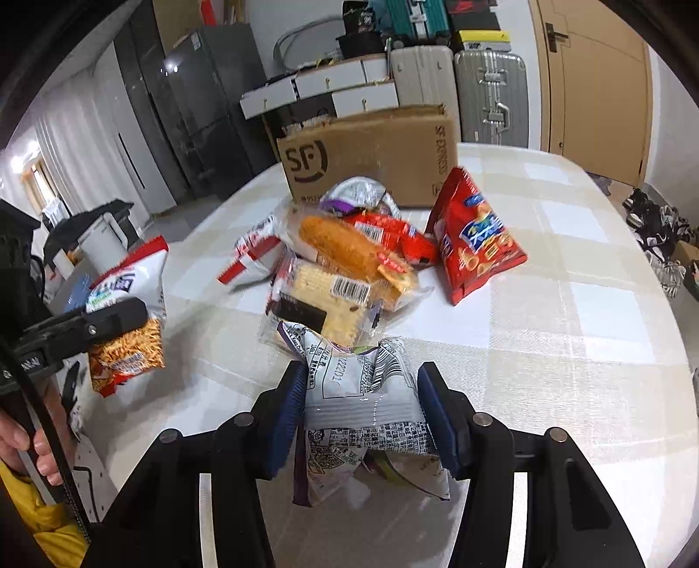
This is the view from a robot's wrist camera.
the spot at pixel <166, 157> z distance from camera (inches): 74.5
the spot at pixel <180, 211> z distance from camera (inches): 92.5
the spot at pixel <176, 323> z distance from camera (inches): 9.2
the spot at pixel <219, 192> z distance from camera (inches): 80.8
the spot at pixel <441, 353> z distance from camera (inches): 6.4
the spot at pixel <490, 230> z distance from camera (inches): 7.1
